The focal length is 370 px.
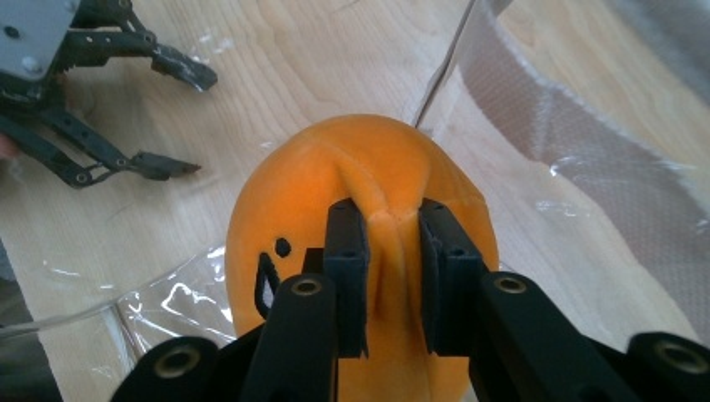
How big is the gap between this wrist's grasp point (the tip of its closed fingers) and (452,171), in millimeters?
34

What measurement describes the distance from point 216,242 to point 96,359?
0.360 ft

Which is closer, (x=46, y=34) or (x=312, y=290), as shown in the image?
(x=312, y=290)

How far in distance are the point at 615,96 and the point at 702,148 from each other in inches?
2.92

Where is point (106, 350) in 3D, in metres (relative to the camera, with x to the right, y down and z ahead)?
(-0.168, 0.102, 0.245)

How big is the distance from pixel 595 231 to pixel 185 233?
0.296 m

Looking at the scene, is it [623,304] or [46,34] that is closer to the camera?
[46,34]

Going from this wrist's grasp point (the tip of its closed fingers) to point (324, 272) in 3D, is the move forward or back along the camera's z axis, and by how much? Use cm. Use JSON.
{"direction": "back", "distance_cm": 3.9}

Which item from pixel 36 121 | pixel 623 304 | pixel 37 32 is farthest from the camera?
pixel 623 304

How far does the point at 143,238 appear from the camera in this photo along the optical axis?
25.8 cm

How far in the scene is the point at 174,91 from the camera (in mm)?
278

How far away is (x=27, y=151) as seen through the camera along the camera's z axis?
7.82 inches

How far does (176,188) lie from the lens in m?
0.265

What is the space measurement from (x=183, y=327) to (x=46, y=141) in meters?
0.139

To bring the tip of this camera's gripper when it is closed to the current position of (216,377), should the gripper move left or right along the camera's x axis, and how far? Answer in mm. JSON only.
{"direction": "left", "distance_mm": 30}

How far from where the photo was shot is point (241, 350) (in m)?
0.065

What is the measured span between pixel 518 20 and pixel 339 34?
0.145 metres

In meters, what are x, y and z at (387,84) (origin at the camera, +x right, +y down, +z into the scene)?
(0.026, -0.089, 0.280)

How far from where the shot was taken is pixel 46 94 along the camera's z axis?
0.652 ft

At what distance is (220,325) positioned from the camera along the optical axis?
24.8 cm

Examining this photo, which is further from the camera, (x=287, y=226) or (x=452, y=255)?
(x=287, y=226)

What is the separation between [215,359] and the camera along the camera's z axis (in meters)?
0.057

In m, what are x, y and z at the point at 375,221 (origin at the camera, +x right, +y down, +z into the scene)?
(0.005, 0.005, 0.087)

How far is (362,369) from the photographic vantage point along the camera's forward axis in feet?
0.295

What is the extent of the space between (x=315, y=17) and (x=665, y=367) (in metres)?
0.302

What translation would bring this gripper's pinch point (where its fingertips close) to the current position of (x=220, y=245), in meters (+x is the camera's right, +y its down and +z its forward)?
(-0.104, 0.025, 0.145)

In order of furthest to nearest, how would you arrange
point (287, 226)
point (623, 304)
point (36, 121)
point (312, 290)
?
point (623, 304)
point (36, 121)
point (287, 226)
point (312, 290)
